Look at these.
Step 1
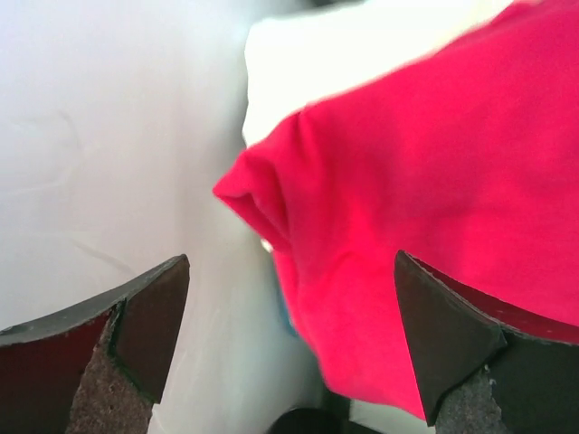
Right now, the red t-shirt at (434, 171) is 8.7 cm from the gripper tips.
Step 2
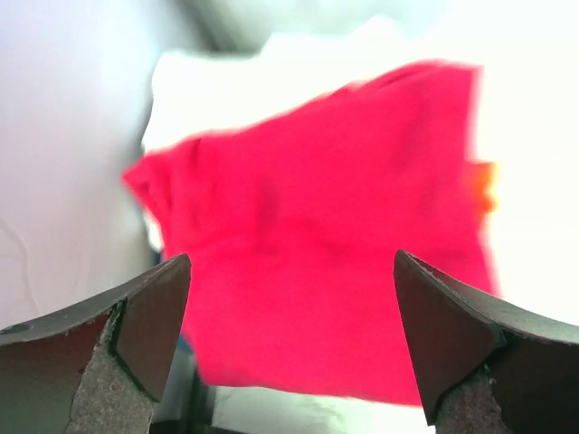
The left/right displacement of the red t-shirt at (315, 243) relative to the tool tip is 1.7 cm to the right.
